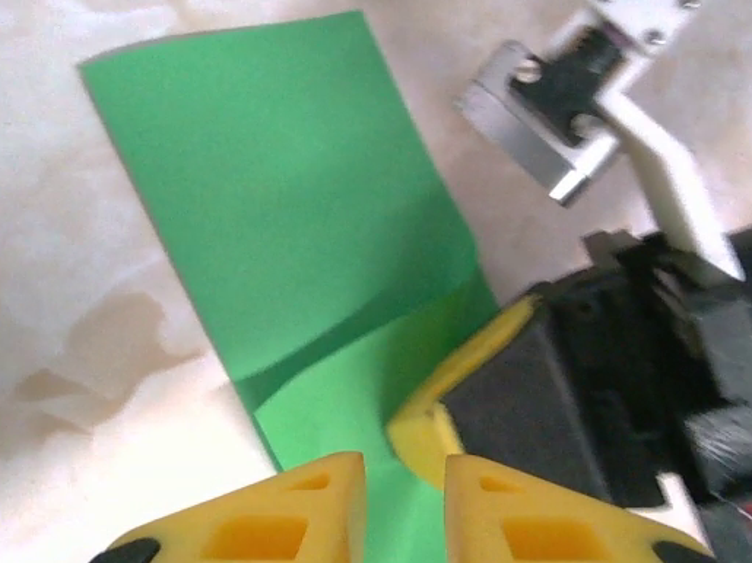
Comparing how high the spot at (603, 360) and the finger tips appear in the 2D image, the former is higher.
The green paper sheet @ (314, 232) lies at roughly 19 cm from the camera.
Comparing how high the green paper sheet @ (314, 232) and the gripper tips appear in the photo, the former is higher.
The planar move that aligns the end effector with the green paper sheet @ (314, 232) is 3 cm to the left and 0 cm up.
